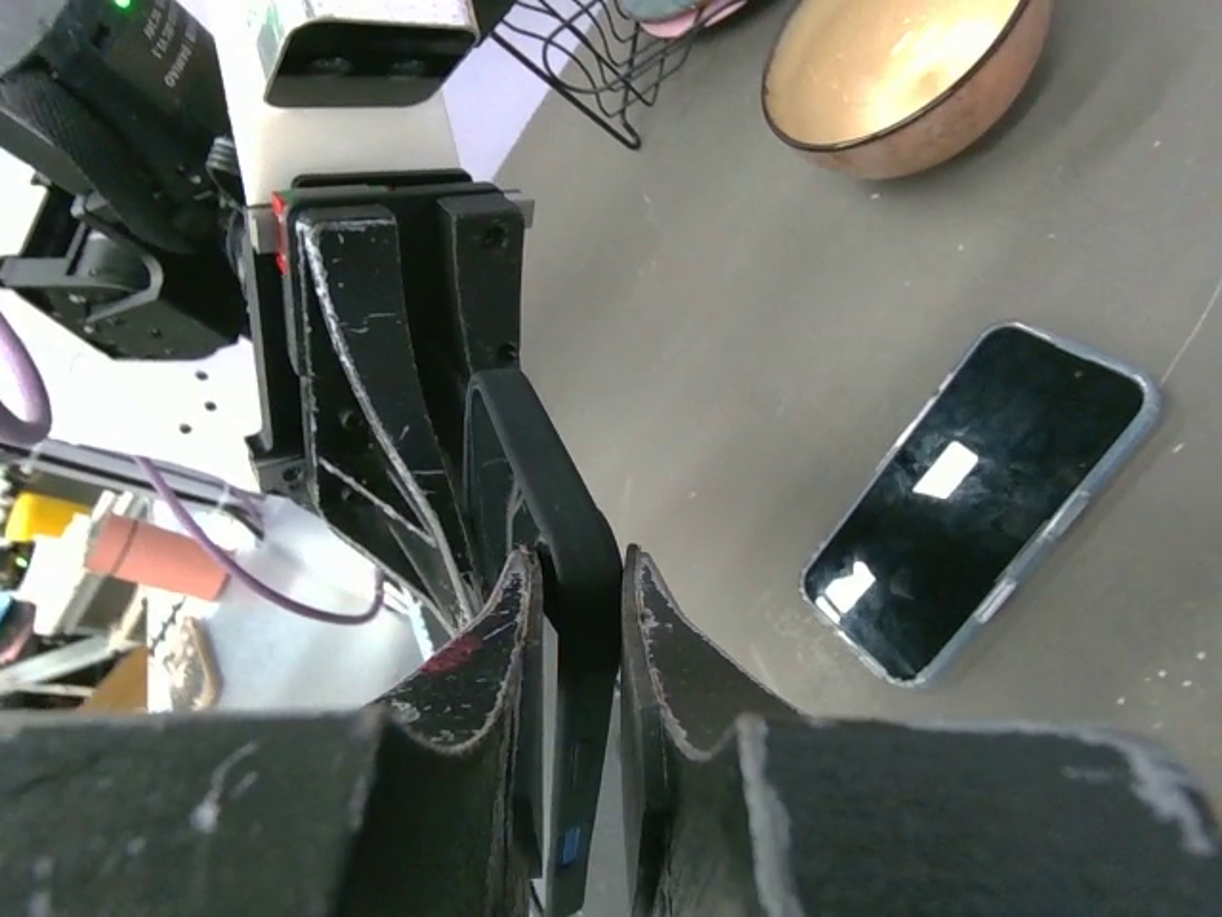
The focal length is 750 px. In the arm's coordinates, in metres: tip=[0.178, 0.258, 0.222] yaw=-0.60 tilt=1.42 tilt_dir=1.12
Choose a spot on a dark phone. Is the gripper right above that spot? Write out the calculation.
Dark phone: at (1024, 430)
Where the gripper would land: (968, 705)
Error right in the image ≈ 0.048 m
Error up in the image ≈ 0.097 m
Image right, in the arm's axes = (cos(yaw), sin(yaw)) = (cos(-0.60), sin(-0.60)) = (0.825, -0.565)
Image up, in the arm's axes = (-sin(yaw), cos(yaw)) = (0.565, 0.825)
Move = error right * image right + error up * image up = 0.048 * (0.825, -0.565) + 0.097 * (0.565, 0.825) = (0.094, 0.053) m
Target = tip + move = (0.178, 0.258) + (0.094, 0.053) = (0.272, 0.311) m
Distance to move = sqrt(0.094^2 + 0.053^2) = 0.108 m
Lined up (within 0.02 m)? 0.108 >= 0.02, so no
